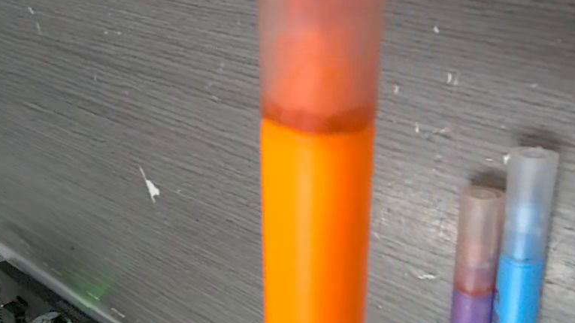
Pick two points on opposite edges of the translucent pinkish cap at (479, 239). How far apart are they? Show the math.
True size ≈ 3.8 cm
Edges: (476, 295), (482, 187)
Size in pixels = √((482 − 476)² + (295 − 187)²) = 108 px
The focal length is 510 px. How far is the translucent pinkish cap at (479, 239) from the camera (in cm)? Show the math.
Depth = focal length × true size ÷ size in pixels = 510 × 3.8 ÷ 108 = 17.9 cm
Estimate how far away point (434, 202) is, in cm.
20.5
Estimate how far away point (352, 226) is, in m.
0.06
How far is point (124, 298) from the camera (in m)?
0.34
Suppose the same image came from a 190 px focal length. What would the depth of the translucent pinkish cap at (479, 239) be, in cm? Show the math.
Depth = focal length × true size ÷ size in pixels = 190 × 3.8 ÷ 108 = 6.7 cm
